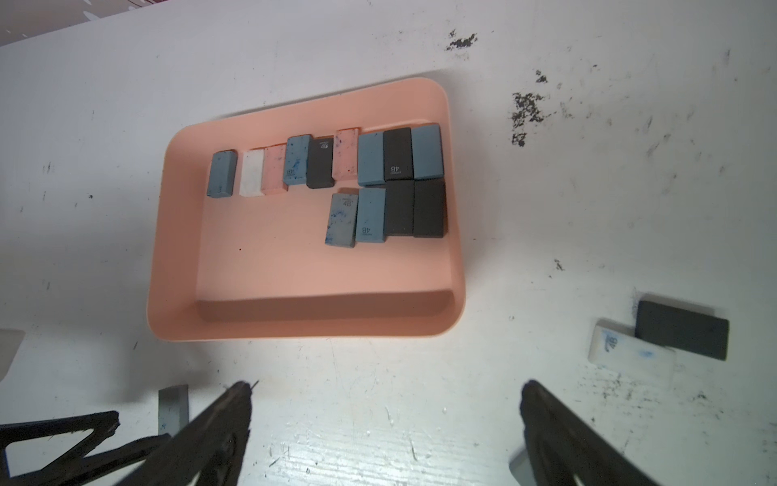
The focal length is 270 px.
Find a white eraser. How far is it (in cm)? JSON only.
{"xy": [631, 349], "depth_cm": 18.4}
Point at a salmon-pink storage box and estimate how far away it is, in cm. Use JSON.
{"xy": [306, 329], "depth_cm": 22.2}
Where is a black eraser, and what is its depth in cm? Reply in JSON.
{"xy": [680, 330], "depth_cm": 18.0}
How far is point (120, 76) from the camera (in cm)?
36.4
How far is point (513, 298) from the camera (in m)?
0.214
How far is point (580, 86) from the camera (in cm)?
23.0
